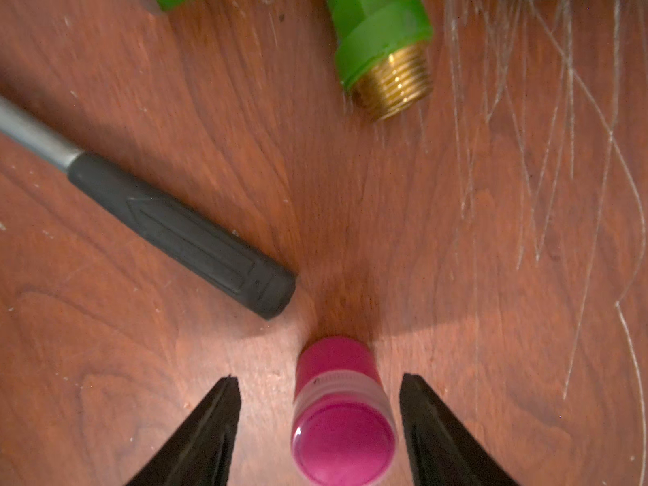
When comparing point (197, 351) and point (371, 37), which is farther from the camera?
point (197, 351)

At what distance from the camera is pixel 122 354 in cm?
11.1

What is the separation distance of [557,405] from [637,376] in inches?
1.41

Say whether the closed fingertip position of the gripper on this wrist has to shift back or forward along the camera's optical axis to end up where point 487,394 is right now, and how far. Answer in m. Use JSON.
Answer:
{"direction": "forward", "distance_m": 0.023}

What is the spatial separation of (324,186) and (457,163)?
0.161 ft

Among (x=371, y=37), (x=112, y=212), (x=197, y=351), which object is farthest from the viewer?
(x=197, y=351)

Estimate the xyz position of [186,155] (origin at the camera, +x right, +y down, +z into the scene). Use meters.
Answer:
(-0.048, -0.029, 0.096)

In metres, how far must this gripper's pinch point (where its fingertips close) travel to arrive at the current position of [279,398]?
0.03

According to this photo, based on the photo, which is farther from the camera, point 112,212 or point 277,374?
point 277,374

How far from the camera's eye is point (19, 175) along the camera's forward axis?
0.10 metres

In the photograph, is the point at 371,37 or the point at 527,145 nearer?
the point at 371,37

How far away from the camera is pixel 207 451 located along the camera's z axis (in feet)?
0.22

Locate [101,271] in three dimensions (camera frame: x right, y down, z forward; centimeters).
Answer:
(-8.4, 1.0, 10.4)

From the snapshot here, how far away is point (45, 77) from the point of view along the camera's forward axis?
0.295ft

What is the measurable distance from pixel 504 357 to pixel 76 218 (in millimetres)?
176

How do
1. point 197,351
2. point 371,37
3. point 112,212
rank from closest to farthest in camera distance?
point 371,37
point 112,212
point 197,351

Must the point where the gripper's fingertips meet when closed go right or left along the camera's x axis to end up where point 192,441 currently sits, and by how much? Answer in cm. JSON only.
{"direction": "left", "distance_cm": 3.2}

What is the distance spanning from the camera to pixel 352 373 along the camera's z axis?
90mm

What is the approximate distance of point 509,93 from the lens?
0.309 ft

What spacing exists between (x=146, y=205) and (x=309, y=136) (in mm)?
58

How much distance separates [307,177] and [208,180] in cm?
3.6

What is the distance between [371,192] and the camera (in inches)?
3.95

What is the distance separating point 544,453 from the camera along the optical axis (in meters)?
0.13

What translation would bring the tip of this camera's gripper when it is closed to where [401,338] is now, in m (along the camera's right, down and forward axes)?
(0.031, -0.013, 0.017)

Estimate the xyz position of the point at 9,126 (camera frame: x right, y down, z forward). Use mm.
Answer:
(-97, -33, 84)

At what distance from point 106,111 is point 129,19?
29mm

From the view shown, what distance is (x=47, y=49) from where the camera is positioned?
0.09 metres
